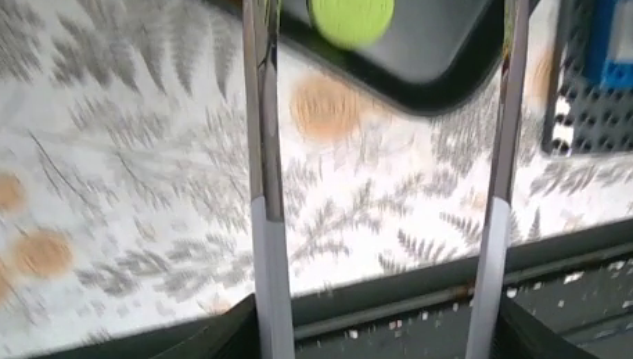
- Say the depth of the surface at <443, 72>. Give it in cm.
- The camera is 34.0 cm from the surface at <443, 72>.
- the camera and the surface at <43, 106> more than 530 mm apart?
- No.
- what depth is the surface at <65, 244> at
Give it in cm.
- Estimated at 34.2 cm.
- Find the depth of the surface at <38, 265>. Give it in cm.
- Its depth is about 34.3 cm.
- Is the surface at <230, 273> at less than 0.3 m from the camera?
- No.
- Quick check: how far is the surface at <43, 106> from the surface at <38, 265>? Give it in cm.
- 8.9 cm or so.
